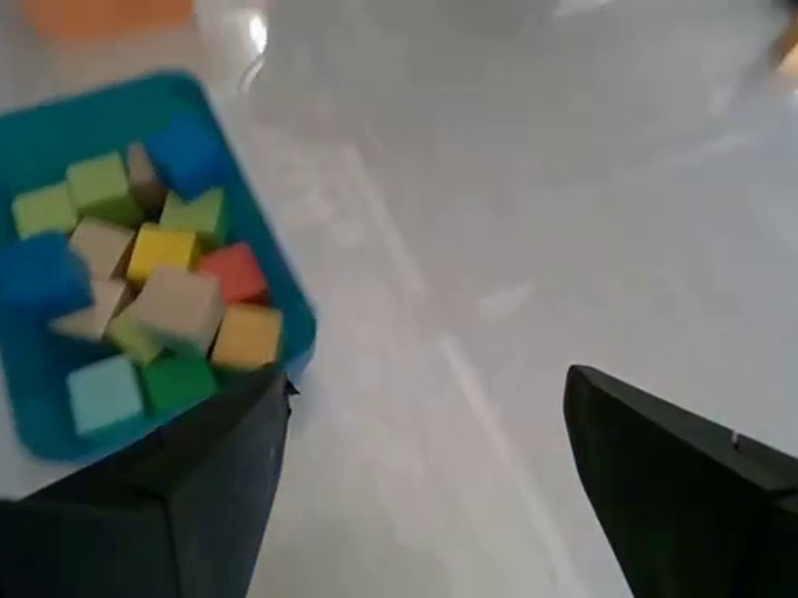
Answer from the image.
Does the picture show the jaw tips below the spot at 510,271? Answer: yes
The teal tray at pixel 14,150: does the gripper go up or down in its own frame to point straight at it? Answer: up
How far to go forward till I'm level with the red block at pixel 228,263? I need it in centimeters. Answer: 17.5 cm
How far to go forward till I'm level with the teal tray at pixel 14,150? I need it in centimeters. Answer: 20.1 cm
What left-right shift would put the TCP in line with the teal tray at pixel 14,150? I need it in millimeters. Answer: left by 207 mm
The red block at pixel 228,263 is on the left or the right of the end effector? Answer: left
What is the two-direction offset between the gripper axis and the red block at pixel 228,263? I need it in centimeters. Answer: left by 9.1 cm; down by 2.6 cm
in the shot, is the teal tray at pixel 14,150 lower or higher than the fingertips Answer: higher
